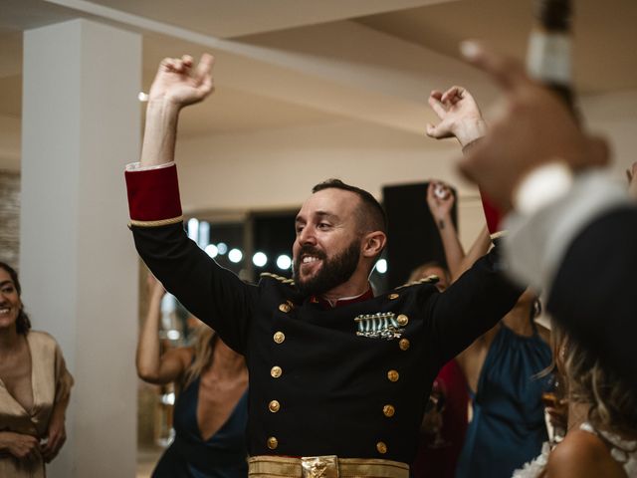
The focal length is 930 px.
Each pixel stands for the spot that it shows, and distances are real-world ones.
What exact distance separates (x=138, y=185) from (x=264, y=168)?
6597mm

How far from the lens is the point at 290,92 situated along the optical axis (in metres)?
5.62

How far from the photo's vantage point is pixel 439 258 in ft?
21.9

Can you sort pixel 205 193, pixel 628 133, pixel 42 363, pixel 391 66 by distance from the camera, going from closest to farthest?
pixel 42 363 → pixel 391 66 → pixel 628 133 → pixel 205 193

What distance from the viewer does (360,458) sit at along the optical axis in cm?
204

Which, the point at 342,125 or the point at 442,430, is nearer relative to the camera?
the point at 442,430

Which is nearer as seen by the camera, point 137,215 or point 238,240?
point 137,215

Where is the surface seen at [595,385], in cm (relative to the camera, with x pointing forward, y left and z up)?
(154, -46, -24)

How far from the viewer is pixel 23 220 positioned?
4090 mm

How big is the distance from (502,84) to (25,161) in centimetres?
351

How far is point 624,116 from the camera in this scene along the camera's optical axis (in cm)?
712

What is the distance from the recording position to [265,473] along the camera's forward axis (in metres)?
2.06

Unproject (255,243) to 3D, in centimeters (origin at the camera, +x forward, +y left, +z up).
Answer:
(912, 62, -4)

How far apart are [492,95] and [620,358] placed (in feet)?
19.4

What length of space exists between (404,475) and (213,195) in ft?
22.4

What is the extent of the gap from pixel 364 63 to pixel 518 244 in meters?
4.72

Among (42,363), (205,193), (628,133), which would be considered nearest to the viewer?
(42,363)

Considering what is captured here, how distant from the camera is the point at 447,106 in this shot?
6.77 ft

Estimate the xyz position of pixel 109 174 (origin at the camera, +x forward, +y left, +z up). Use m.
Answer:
(4.02, 0.90, 0.28)

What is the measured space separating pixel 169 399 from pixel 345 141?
3.00 meters

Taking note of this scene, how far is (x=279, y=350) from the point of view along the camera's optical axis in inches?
84.7

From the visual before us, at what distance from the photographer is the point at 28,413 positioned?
11.2 feet

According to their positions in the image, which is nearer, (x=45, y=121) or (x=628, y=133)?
(x=45, y=121)
